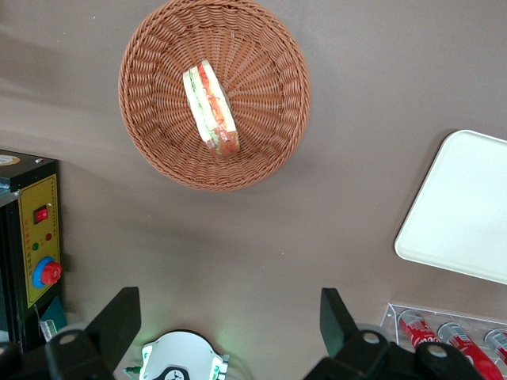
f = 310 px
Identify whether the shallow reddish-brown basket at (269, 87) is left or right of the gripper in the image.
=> right
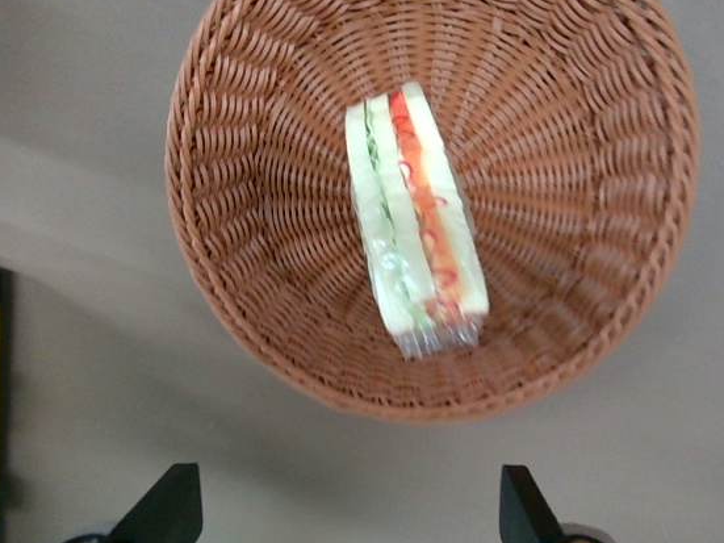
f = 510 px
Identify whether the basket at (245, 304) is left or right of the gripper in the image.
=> left
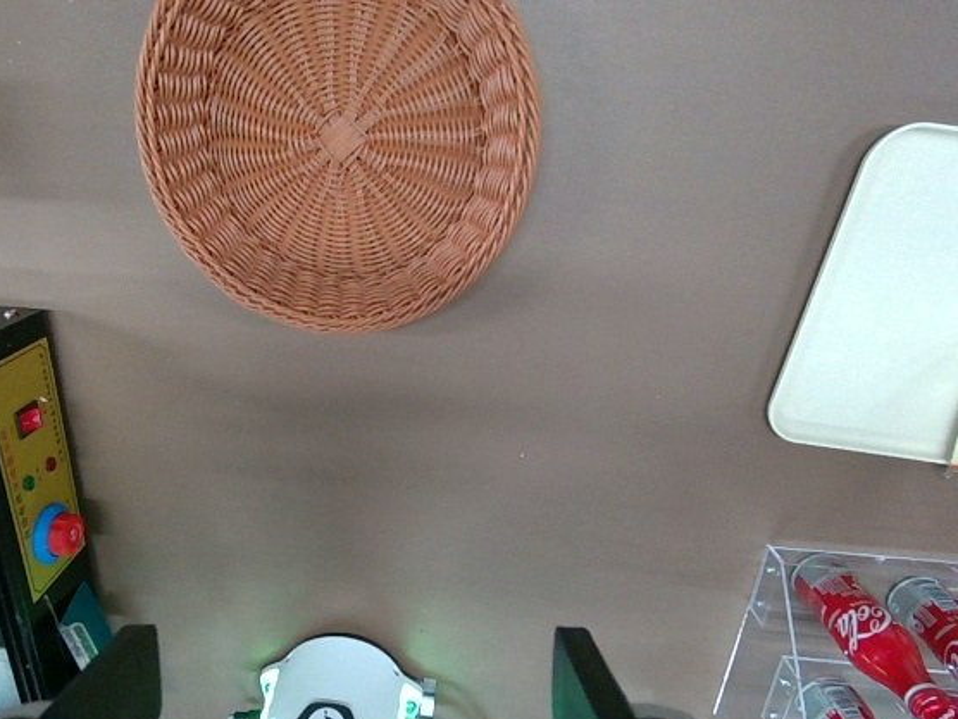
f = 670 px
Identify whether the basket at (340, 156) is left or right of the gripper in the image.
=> left
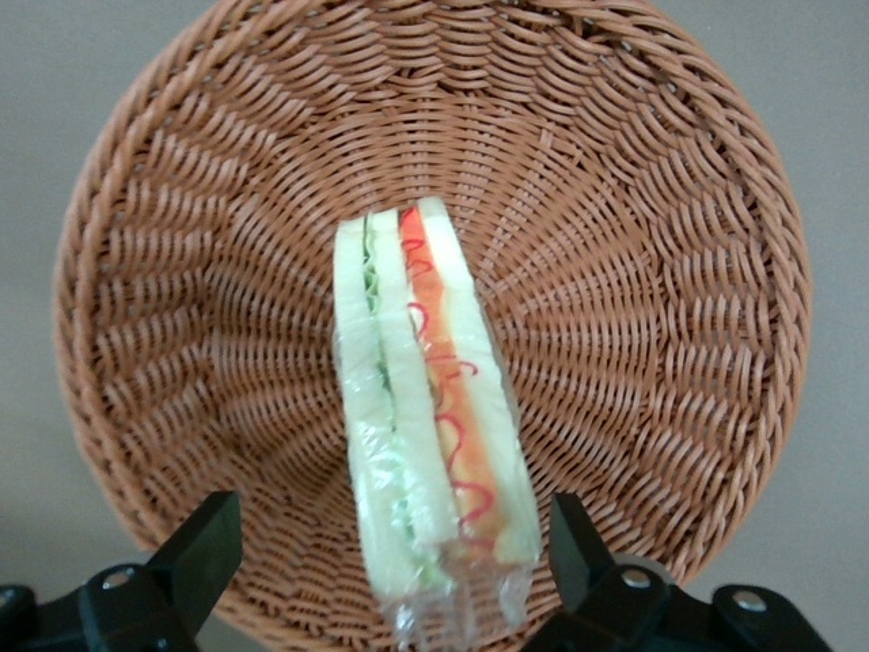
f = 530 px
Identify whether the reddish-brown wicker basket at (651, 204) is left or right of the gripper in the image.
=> right
